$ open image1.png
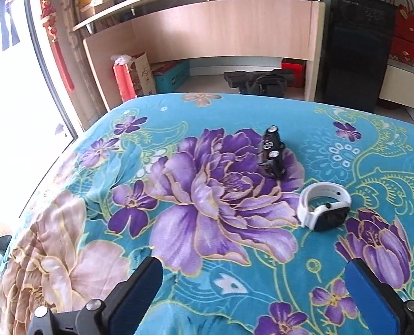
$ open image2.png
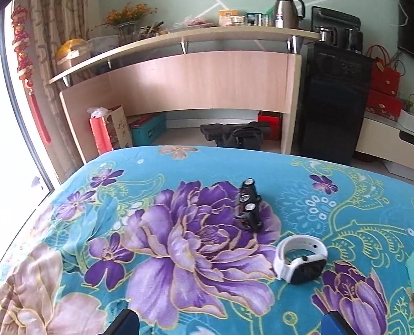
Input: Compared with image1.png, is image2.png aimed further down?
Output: no
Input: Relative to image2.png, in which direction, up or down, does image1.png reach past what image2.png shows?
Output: down
